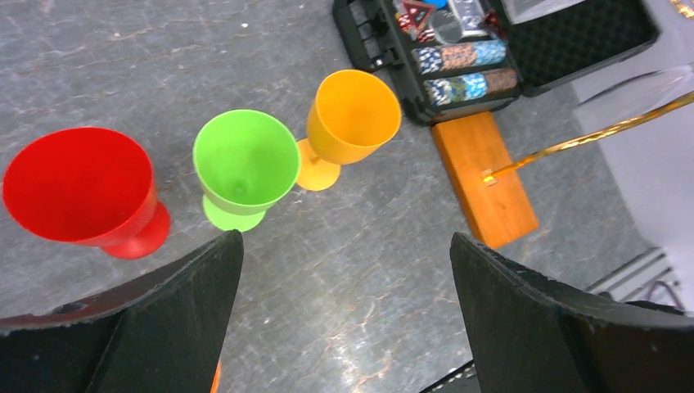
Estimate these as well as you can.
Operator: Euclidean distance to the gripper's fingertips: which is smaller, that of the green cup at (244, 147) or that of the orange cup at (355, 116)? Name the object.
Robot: the green cup
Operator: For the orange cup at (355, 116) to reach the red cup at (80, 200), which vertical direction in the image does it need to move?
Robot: down
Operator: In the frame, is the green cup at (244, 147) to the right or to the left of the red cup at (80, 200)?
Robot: right
